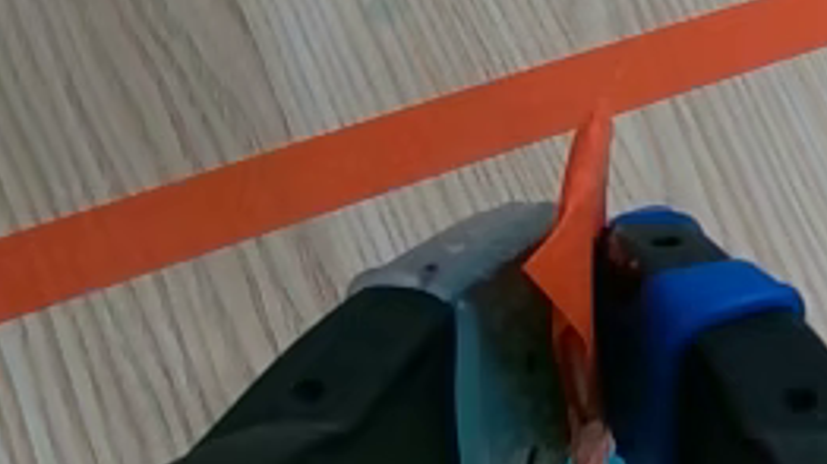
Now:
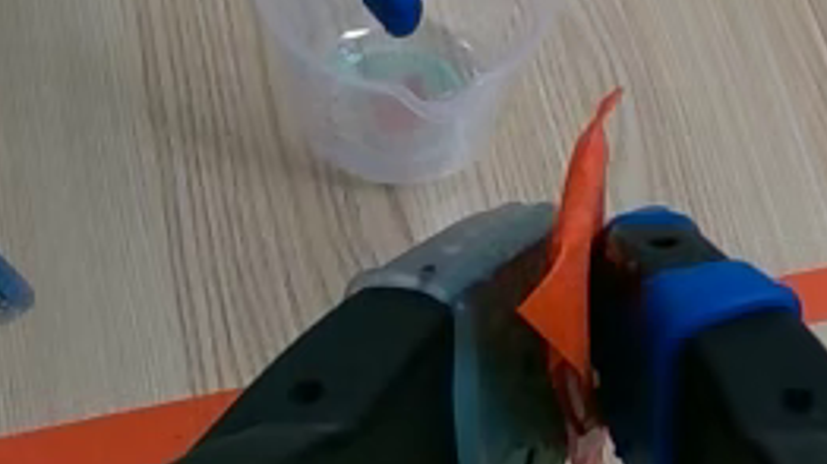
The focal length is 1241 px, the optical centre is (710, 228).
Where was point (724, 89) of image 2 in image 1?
out of view
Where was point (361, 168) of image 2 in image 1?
out of view
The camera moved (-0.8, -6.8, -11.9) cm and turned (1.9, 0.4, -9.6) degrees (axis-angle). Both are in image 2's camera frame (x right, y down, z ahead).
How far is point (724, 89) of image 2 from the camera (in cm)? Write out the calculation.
Same point in image 1: out of view, so can't triangulate
Depth by eye ≈ 49.3 cm
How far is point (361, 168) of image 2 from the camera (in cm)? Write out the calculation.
Same point in image 1: out of view, so can't triangulate
Depth by eye ≈ 42.0 cm
